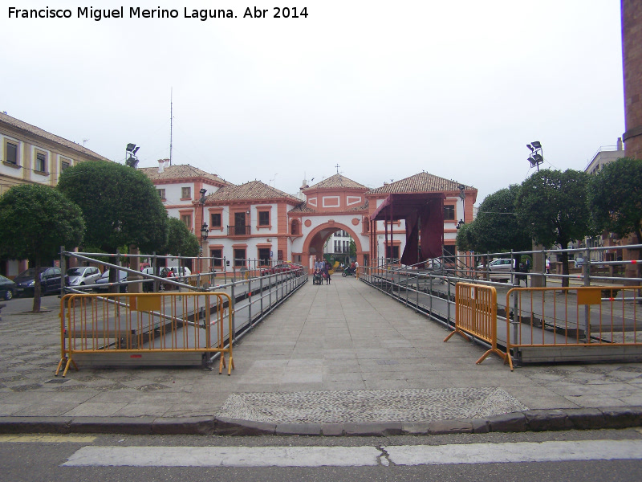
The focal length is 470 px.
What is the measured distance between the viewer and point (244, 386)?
5.43 meters

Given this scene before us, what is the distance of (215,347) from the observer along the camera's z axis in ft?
21.7

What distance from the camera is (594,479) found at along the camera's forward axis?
3.28m

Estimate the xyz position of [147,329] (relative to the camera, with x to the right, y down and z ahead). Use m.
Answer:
(-2.56, 1.31, 6.88)

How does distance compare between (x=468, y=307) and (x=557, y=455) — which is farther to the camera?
(x=468, y=307)

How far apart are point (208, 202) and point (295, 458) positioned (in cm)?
4501

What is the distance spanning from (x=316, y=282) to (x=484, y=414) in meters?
23.9

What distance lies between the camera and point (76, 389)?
538 cm

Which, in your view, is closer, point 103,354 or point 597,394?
point 597,394

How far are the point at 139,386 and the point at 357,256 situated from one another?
4043 cm

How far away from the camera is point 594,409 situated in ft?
14.3

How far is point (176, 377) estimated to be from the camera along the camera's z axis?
577cm

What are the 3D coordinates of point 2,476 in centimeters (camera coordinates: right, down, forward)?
(-235, 174, 345)

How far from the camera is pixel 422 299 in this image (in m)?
12.0

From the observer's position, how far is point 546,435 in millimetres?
4152

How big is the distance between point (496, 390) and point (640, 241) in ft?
42.5

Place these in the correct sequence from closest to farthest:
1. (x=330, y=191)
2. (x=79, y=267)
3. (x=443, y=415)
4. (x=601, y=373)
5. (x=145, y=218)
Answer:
1. (x=443, y=415)
2. (x=601, y=373)
3. (x=145, y=218)
4. (x=79, y=267)
5. (x=330, y=191)

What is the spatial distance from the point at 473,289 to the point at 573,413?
9.21ft

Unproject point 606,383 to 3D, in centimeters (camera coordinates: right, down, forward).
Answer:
(319, 159, 522)

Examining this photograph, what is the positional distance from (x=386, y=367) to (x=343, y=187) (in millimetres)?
40621

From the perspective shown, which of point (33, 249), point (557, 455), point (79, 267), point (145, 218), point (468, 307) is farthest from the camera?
point (79, 267)

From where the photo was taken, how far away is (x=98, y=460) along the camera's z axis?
3725 mm

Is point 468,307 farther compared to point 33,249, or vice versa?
point 33,249
